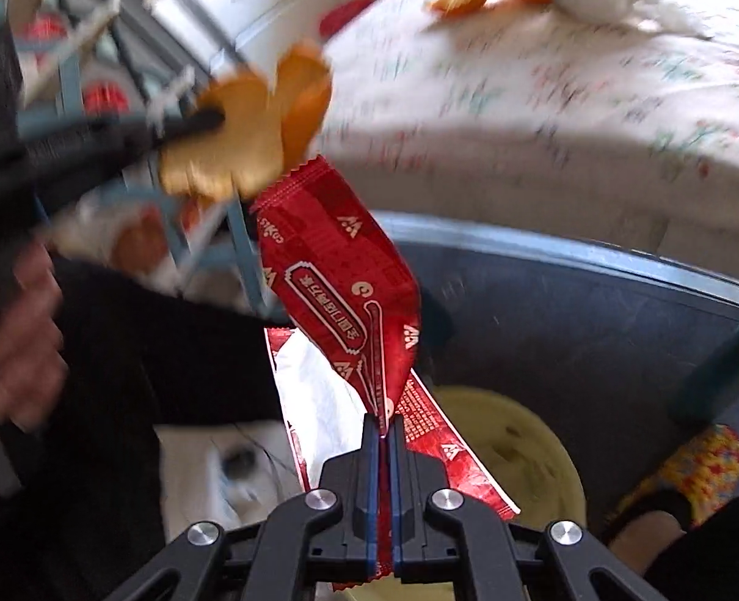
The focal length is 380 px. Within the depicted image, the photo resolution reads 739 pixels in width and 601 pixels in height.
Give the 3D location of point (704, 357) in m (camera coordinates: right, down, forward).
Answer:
(0.481, 0.068, 0.375)

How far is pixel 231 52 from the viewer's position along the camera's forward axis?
26.74 inches

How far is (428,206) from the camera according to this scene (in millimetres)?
224

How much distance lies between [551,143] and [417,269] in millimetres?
553

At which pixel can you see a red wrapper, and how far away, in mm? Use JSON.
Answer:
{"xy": [341, 273], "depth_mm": 124}

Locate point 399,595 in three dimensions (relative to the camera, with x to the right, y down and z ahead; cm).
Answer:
(2.5, 27.2, 26.9)

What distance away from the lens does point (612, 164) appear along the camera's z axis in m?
0.130

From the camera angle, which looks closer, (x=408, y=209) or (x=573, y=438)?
(x=408, y=209)

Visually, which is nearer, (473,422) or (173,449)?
(473,422)

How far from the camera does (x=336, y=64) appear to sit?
309 mm

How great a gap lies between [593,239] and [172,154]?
22.5 centimetres

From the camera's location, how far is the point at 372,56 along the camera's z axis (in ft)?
0.930

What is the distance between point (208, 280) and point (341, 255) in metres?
0.485

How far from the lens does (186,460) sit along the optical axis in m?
0.765

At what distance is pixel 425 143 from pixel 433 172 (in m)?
0.017

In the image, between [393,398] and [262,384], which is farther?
[262,384]

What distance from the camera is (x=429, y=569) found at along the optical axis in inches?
2.43

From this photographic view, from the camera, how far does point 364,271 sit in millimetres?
124
